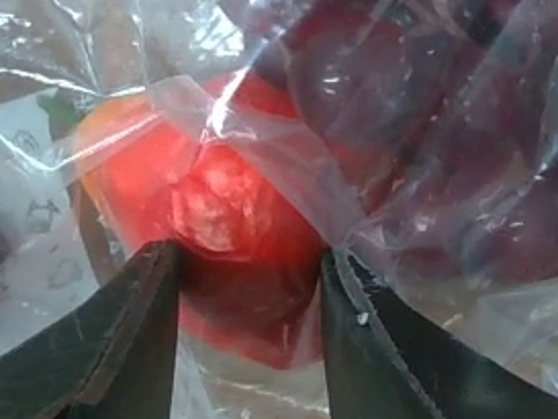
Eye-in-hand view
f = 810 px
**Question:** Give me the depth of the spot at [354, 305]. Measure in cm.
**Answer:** around 11.4 cm

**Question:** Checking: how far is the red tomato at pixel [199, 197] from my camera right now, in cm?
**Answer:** around 14.1 cm

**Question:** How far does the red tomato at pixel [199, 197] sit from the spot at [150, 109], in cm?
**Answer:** around 2.1 cm

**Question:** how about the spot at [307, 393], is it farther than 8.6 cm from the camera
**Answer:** yes

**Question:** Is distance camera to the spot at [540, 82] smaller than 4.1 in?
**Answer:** no

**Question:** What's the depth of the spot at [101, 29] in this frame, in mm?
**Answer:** around 193 mm

